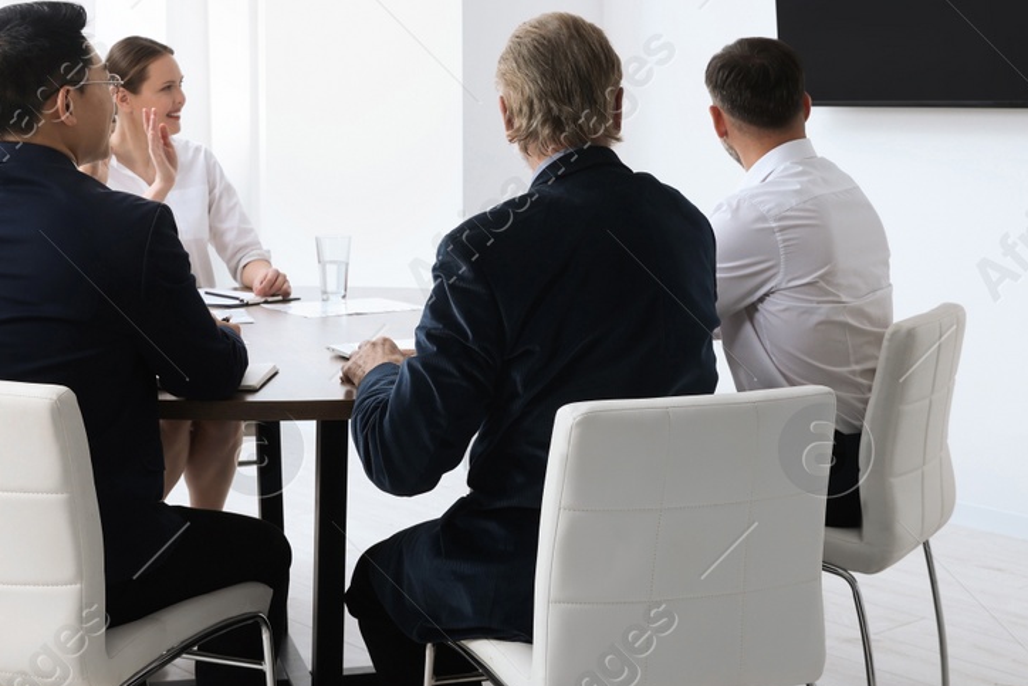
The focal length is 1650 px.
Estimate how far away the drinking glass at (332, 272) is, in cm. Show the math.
Endpoints: (333, 236), (339, 299)
True size ≈ 13.2 cm
Size in pixels = √((339 - 333)² + (299 - 236)²) = 63 px
Depth = focal length · true size / size in pixels = 1650 · 13.2 / 63 = 345.7 cm
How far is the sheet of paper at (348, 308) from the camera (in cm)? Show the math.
Endpoints: (285, 310), (419, 305)
True size ≈ 28.0 cm
Size in pixels = √((419 - 285)² + (310 - 305)²) = 134 px
Depth = focal length · true size / size in pixels = 1650 · 28.0 / 134 = 344.8 cm
